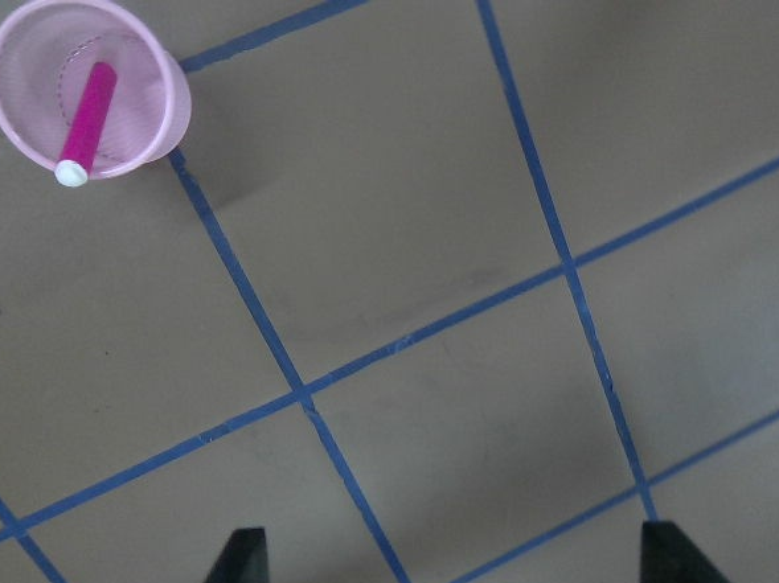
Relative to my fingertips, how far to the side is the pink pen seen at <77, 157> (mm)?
left 178mm
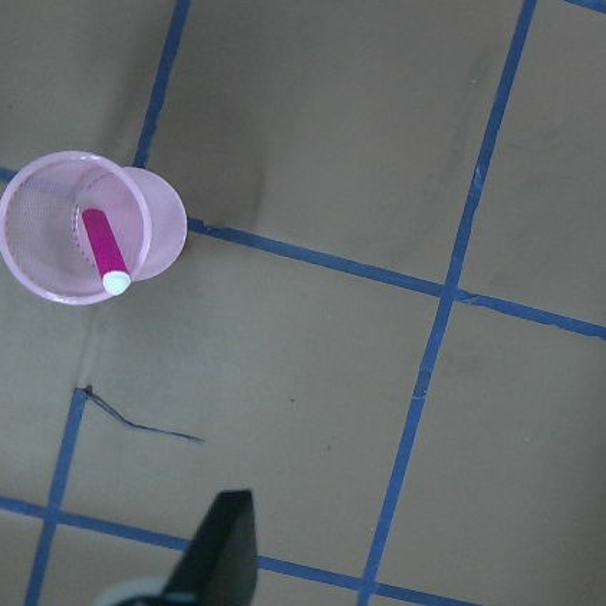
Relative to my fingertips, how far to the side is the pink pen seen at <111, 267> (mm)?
left 183mm
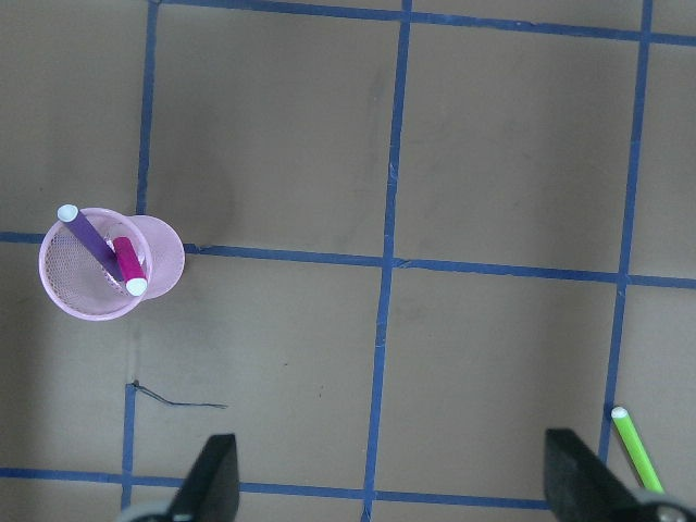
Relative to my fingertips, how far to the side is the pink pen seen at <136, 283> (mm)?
left 174mm
